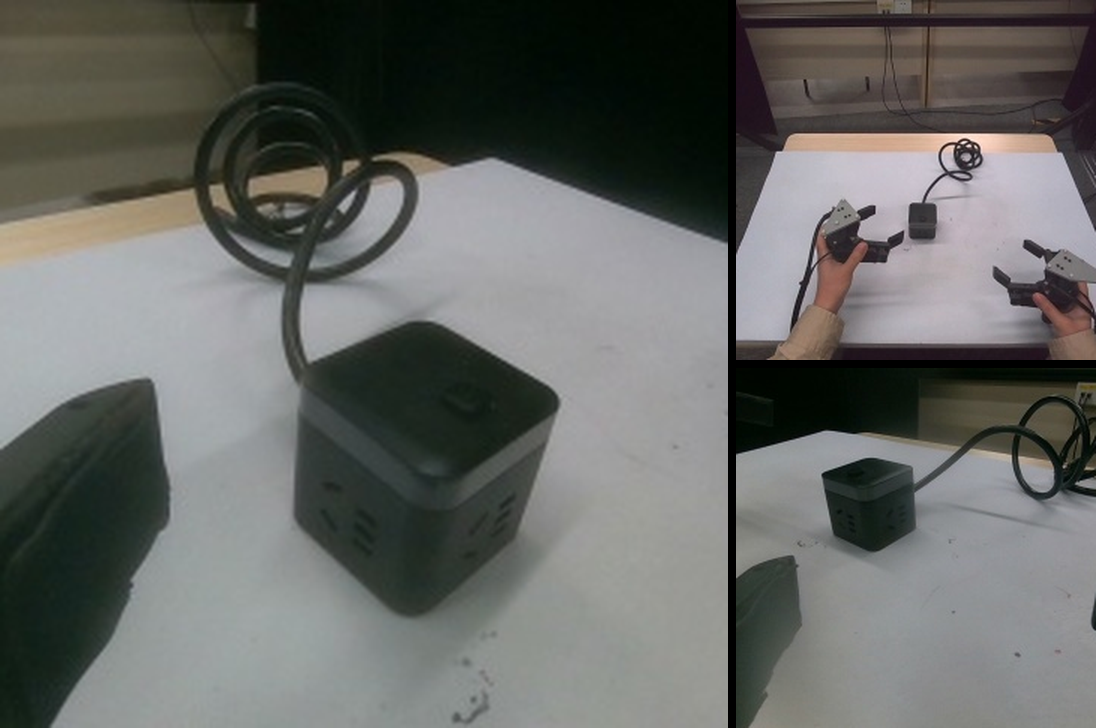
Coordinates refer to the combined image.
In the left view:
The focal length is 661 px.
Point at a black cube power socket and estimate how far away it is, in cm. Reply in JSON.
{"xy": [423, 456], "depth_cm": 16.5}
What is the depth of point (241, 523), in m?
0.212
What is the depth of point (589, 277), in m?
0.408
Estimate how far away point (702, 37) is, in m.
0.745
